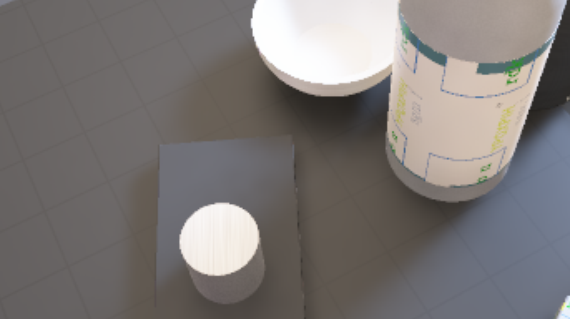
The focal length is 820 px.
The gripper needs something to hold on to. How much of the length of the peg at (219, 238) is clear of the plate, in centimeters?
3.3
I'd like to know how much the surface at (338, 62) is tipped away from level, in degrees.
0
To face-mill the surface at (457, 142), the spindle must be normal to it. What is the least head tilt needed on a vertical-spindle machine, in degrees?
90
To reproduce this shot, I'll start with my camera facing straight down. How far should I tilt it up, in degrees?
31
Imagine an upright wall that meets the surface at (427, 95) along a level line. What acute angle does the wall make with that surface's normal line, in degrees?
90
